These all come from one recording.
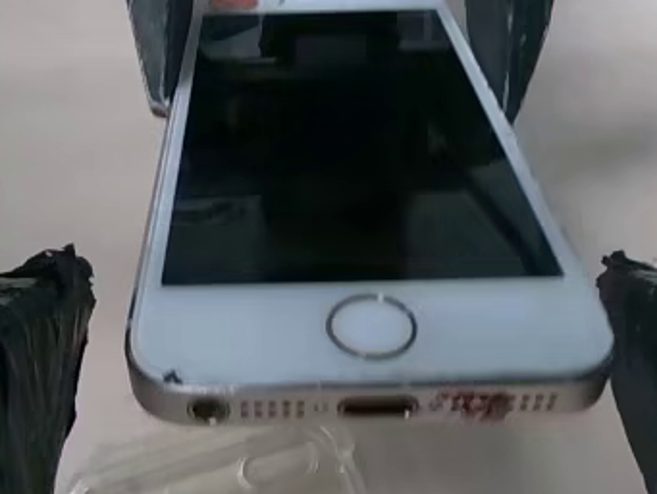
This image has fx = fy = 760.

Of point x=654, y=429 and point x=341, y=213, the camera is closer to point x=654, y=429.
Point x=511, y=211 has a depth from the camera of 12 centimeters.
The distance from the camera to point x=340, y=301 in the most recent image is 10 centimeters.
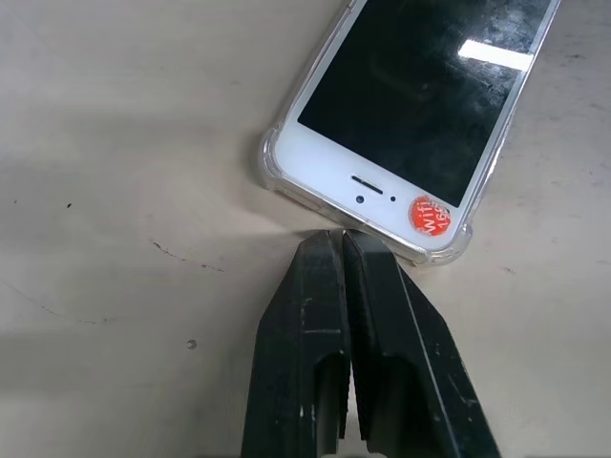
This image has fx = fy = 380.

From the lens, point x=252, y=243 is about 10 centimeters away.
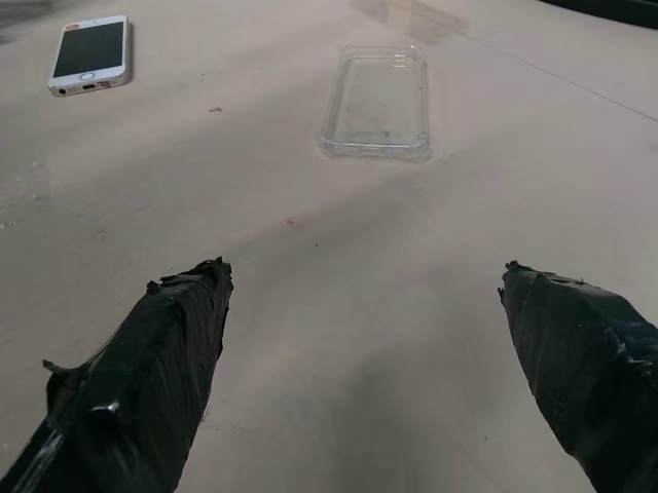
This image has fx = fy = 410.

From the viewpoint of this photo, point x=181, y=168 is 23 centimeters away.
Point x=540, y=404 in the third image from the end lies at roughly 10 centimeters from the camera.
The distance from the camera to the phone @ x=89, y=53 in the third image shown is 32 centimeters.
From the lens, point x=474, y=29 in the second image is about 12 centimeters away.
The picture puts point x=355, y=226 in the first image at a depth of 11 centimeters.
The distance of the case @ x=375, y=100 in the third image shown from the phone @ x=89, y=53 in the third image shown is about 24 centimeters.
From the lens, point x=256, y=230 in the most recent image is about 19 centimeters away.
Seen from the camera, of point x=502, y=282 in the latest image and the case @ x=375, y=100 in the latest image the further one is the case @ x=375, y=100 in the latest image.
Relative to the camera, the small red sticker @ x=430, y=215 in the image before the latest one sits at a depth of 10 centimeters.
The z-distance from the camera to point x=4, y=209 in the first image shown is 18 centimeters.
